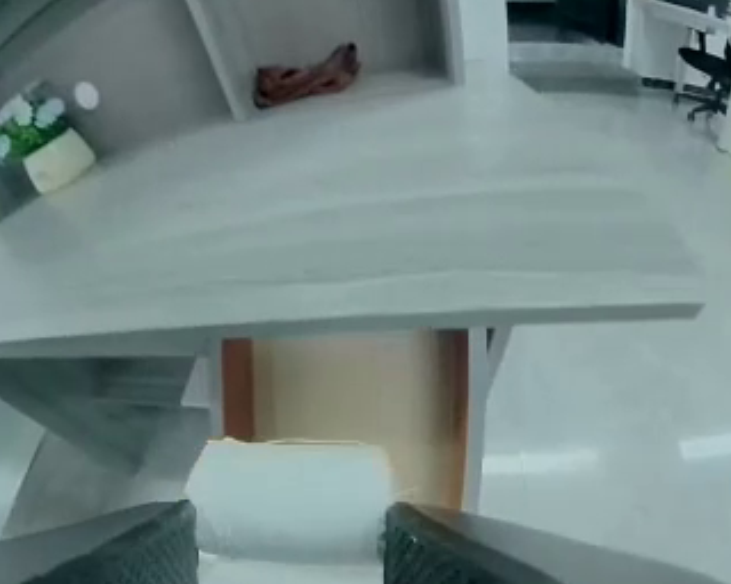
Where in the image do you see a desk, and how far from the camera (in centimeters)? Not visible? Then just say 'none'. <325, 256>, 17.7 centimetres
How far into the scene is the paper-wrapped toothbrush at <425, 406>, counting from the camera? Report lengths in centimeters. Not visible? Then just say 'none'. none
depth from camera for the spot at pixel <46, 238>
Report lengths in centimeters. 31.0 centimetres
